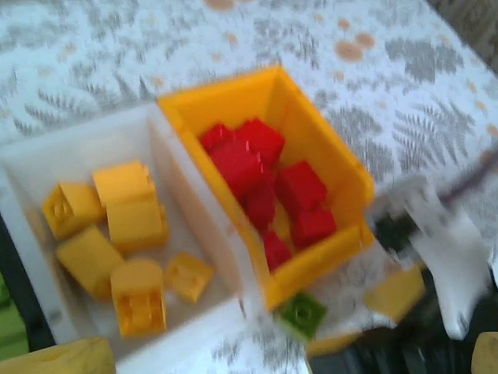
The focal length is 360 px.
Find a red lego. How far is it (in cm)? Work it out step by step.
Position in the image: (265, 140)
Endpoints: (244, 123), (279, 155)
Size in pixels = sqrt((279 - 244)^2 + (155 - 123)^2) = 47 px
Physical size ≈ 4.5 cm
Distance from the camera = focal length * physical size / size in pixels = 360 * 4.5 / 47 = 34.5 cm
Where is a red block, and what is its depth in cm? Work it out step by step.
Position in the image: (299, 188)
Endpoints: (286, 167), (312, 209)
Size in pixels = sqrt((312 - 286)^2 + (209 - 167)^2) = 49 px
Physical size ≈ 4.5 cm
Distance from the camera = focal length * physical size / size in pixels = 360 * 4.5 / 49 = 33.1 cm
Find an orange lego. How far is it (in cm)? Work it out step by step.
Position in the image: (137, 281)
Endpoints: (135, 260), (140, 335)
Size in pixels = sqrt((140 - 135)^2 + (335 - 260)^2) = 75 px
Physical size ≈ 5.6 cm
Distance from the camera = focal length * physical size / size in pixels = 360 * 5.6 / 75 = 26.9 cm
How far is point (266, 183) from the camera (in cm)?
31.9
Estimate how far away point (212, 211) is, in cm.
25.0
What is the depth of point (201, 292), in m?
0.30
